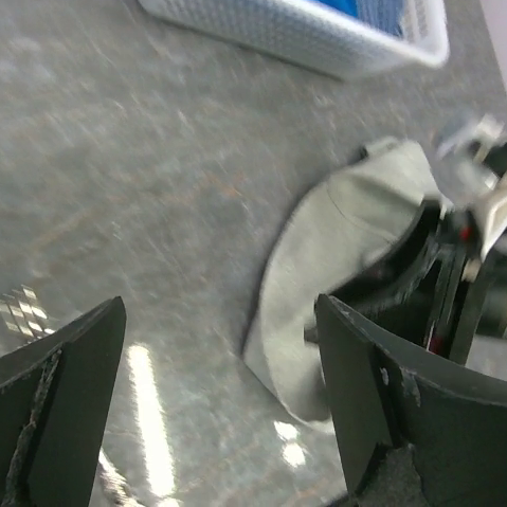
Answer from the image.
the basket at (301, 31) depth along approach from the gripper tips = 12.8 inches
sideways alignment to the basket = Right by 2.9 inches
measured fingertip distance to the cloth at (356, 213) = 14.2 inches
